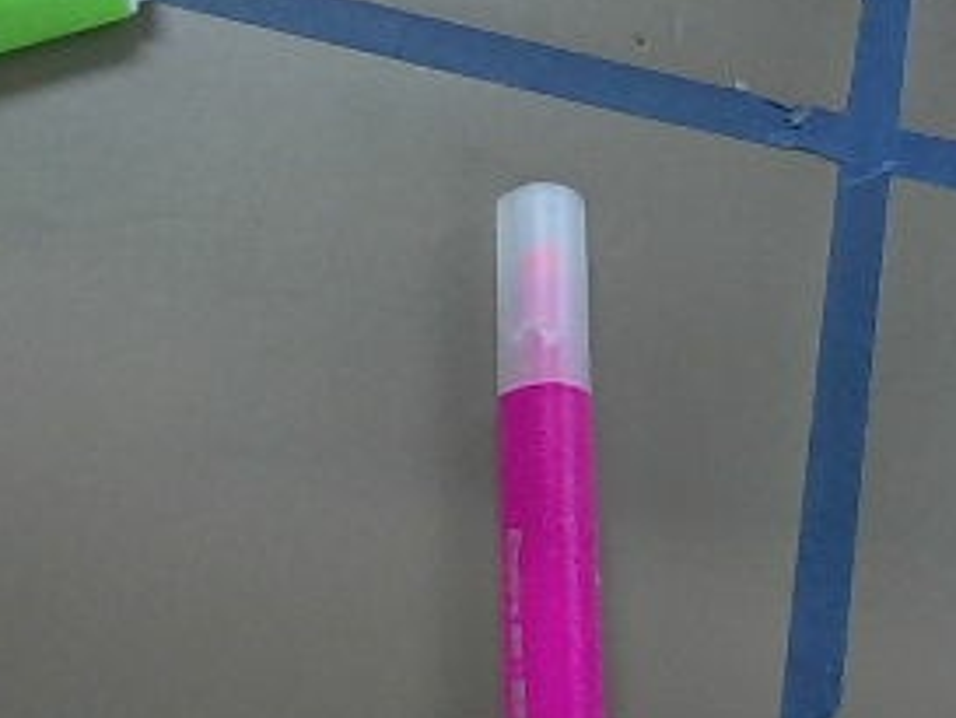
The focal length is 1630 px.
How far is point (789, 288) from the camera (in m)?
0.292
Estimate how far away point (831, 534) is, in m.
0.277
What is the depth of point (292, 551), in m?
0.261
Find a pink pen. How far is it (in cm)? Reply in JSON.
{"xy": [551, 544], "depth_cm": 25.8}
